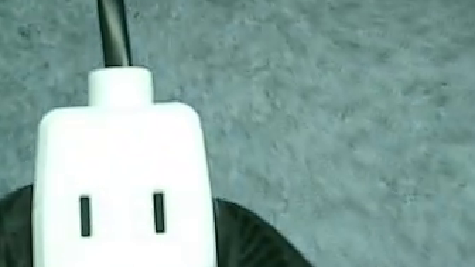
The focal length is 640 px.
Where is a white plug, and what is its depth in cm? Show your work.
Location: (112, 168)
Opposite edges: (34, 248), (215, 243)
Size in pixels = √((215 − 34)² + (248 − 243)²) = 181 px
Actual size ≈ 3.0 cm
Depth = focal length × actual size ÷ size in pixels = 640 × 3.0 ÷ 181 = 10.6 cm
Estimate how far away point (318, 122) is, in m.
0.18
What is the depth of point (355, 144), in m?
0.18
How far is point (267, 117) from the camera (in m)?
0.18
